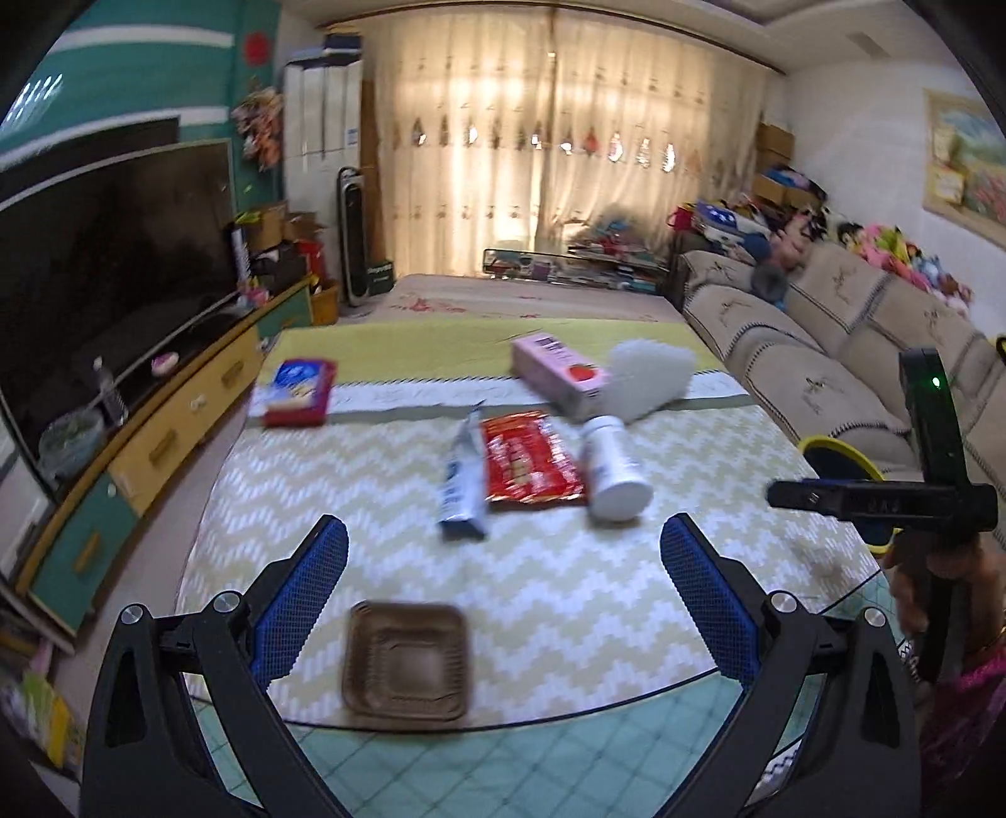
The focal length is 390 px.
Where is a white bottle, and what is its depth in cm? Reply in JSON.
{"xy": [620, 493], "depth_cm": 26.5}
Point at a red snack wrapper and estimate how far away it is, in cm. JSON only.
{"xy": [532, 470], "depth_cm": 31.3}
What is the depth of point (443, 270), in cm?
277.2
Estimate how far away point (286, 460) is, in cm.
31.2
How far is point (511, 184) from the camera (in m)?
2.46
